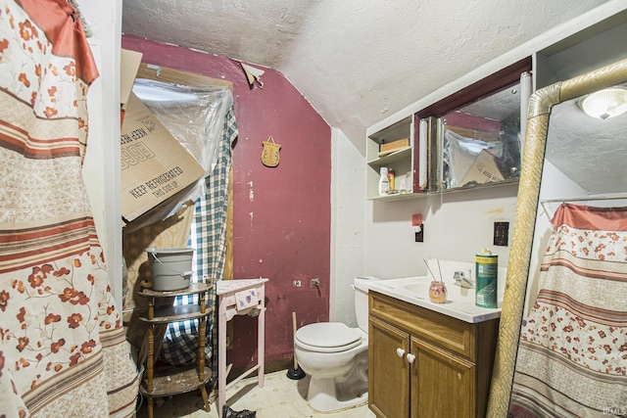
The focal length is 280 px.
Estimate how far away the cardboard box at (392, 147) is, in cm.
193.6
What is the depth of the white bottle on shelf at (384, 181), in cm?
207.8
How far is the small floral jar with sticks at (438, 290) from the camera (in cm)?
134.4
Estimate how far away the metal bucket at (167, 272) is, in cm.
164.1
